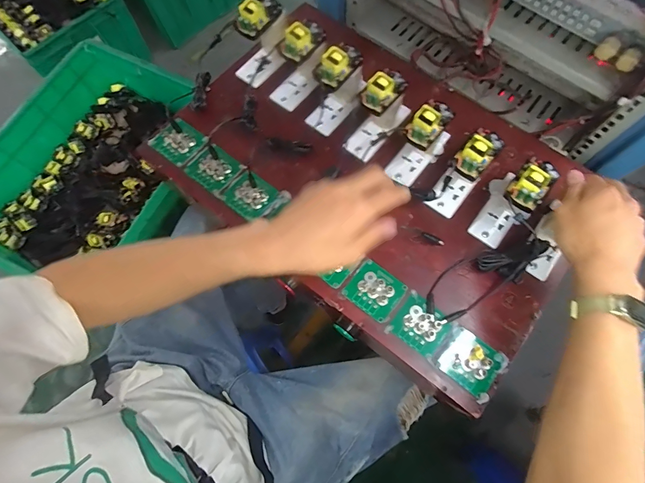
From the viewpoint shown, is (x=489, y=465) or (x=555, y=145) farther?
(x=489, y=465)

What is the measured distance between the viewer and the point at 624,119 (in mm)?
497

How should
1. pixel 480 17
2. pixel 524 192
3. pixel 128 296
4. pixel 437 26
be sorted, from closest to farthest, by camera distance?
pixel 128 296 → pixel 524 192 → pixel 480 17 → pixel 437 26

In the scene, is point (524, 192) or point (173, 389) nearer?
point (524, 192)

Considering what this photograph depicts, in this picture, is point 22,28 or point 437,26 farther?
point 22,28

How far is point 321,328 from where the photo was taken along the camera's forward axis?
118.1 cm

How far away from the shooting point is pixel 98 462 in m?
0.281

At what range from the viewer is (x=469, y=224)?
1.661 ft

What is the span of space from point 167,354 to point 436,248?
465 mm

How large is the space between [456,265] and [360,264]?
130 mm

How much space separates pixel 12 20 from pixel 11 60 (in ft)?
1.566

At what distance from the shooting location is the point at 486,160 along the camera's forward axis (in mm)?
440

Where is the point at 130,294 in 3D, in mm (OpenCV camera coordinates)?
(-195, 54, 371)

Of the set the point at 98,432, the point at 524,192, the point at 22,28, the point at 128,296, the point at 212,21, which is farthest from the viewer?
the point at 212,21

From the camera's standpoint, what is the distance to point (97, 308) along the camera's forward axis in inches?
14.57

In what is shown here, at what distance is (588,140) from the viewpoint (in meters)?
0.555

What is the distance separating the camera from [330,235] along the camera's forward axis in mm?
346

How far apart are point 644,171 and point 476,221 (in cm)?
128.3

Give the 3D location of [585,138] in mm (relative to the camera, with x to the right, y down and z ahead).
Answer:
(416, -162, 557)

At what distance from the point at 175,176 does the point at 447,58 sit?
1.742 feet

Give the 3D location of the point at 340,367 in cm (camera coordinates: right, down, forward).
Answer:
(3.5, 23.9, 67.3)

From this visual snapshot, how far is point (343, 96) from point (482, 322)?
394mm

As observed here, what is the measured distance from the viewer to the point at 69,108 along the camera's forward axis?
91.8cm
